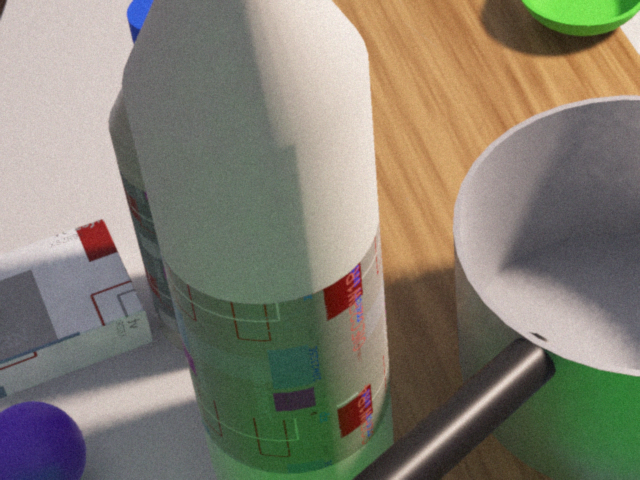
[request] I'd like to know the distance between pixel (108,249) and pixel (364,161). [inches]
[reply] I get 10.1 inches.
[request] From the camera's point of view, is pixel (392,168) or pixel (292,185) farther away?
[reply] That's pixel (392,168).
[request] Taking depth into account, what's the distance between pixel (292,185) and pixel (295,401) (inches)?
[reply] My estimate is 4.8 inches.
